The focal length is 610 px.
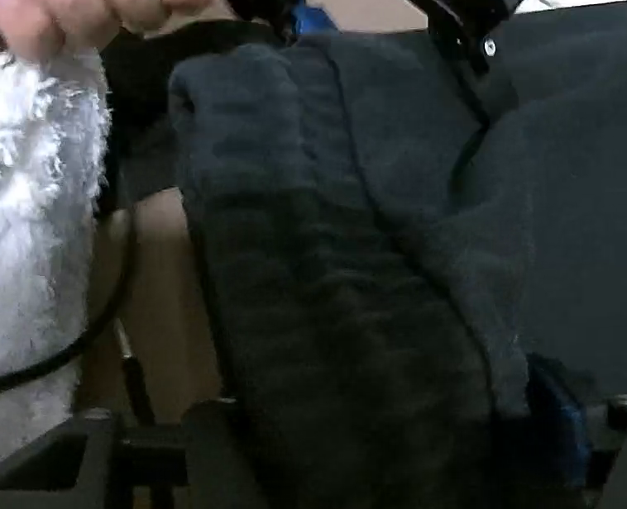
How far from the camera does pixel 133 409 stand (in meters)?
0.193

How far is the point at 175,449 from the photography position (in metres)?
0.089

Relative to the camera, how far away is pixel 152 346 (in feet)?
0.685

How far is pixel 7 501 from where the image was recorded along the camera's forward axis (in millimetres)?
67

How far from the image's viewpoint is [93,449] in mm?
82

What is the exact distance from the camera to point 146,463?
8.9 centimetres

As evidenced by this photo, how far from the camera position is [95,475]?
76mm
